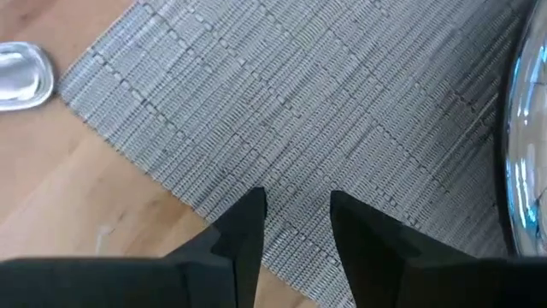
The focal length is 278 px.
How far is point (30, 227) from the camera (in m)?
0.091
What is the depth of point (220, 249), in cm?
6.1
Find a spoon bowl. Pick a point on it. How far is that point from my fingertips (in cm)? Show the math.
Where the fingertips would meet: at (301, 205), depth ≈ 11.0 cm
Spoon bowl: at (25, 78), depth ≈ 8.7 cm
Ahead = object depth − fingertip depth = 8.7 − 11.0 = -2.3 cm
Right of the fingertips ≈ -9.0 cm
Down from the fingertips ≈ -4.4 cm
Straight-line distance = √(ahead² + right² + down²) = √((-2.3)² + (-9.0)² + (-4.4)²) = 10.3 cm
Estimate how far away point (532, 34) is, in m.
0.105
